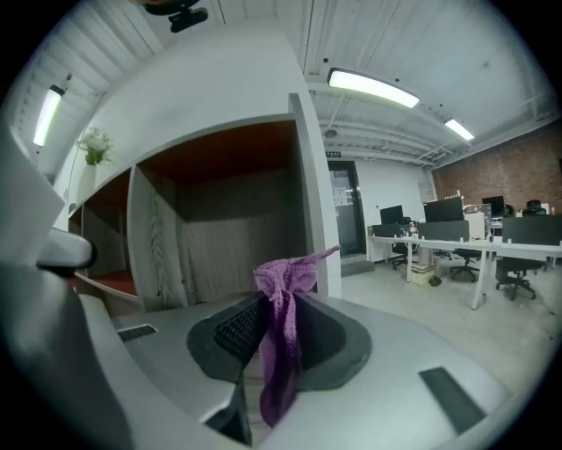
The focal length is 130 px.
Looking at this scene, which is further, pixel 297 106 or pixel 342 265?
pixel 342 265

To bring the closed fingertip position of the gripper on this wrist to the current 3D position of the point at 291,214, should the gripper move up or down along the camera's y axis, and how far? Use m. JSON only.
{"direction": "up", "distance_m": 0.074}

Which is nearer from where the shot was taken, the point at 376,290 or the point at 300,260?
the point at 300,260

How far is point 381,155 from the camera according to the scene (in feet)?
8.27

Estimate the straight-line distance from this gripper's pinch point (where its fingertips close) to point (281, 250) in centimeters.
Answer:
15.0

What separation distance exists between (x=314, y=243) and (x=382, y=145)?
12.004ft

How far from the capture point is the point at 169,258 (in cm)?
19.5

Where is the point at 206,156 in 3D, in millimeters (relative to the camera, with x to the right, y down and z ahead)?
(-112, -103, 169)

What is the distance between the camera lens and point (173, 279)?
7.72 inches

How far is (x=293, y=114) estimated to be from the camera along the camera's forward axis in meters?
0.12

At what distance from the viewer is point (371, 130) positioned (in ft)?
5.94

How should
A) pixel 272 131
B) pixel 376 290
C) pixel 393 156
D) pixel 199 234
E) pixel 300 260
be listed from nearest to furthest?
pixel 300 260, pixel 272 131, pixel 199 234, pixel 376 290, pixel 393 156

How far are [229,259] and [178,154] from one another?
208mm

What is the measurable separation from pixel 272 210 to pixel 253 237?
0.07 meters

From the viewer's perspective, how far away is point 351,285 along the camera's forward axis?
2208 mm

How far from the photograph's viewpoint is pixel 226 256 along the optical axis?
0.26 meters

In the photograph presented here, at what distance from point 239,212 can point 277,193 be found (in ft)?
0.28

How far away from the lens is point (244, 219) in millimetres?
257

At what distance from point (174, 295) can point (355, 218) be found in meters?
3.36

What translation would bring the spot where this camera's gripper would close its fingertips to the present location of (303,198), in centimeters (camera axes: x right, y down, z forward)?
(3.2, -8.5, 4.5)

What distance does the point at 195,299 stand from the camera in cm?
24.5

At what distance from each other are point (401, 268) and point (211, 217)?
3.55m

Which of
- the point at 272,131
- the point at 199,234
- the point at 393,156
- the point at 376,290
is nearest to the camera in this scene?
the point at 272,131

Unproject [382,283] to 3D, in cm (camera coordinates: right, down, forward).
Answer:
(183.4, 105.5, 196.9)

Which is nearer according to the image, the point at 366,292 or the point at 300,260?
the point at 300,260

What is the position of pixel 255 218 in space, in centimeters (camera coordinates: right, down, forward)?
(-5.1, -1.4, 25.6)

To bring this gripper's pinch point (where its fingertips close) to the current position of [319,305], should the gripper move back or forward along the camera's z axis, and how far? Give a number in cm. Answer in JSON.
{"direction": "back", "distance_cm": 2.9}
